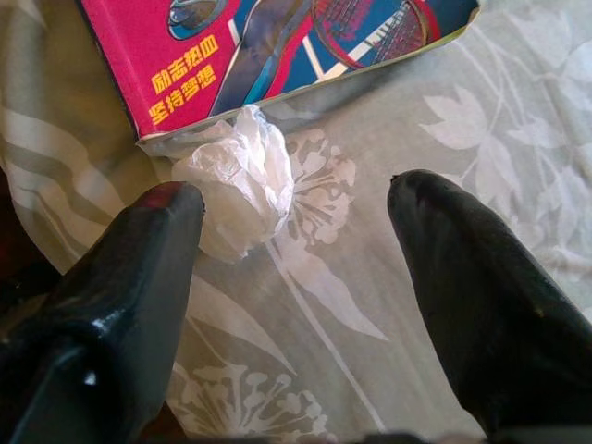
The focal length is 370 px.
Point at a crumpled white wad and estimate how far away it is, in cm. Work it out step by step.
Pixel: (239, 180)
Endpoints: (206, 143), (273, 235)
Size in pixels = sqrt((273 - 206)^2 + (235 - 143)^2) = 114 px
Real size: about 4.1 cm
Depth = focal length * real size / size in pixels = 370 * 4.1 / 114 = 13.3 cm
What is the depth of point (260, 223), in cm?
13.4
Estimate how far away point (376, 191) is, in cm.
16.5
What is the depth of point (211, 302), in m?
0.16
